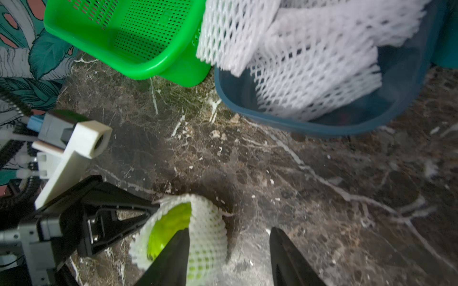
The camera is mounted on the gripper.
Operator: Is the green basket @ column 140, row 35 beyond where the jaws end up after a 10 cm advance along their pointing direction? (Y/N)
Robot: Y.
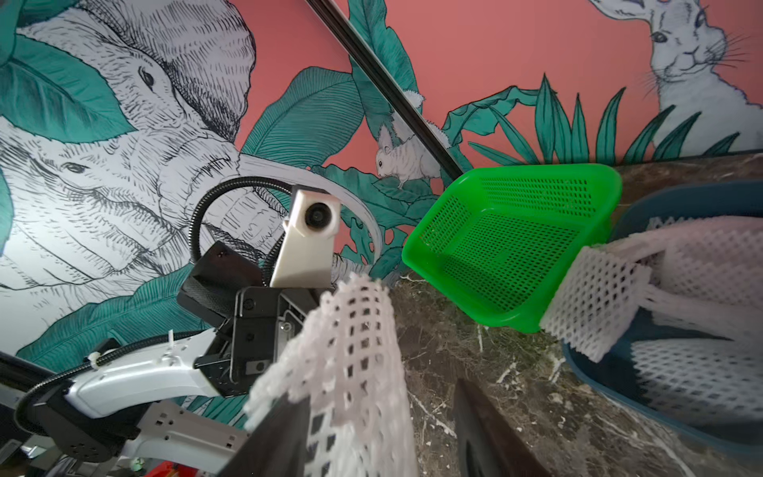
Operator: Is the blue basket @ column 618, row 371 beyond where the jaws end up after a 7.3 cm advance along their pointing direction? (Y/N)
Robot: Y.
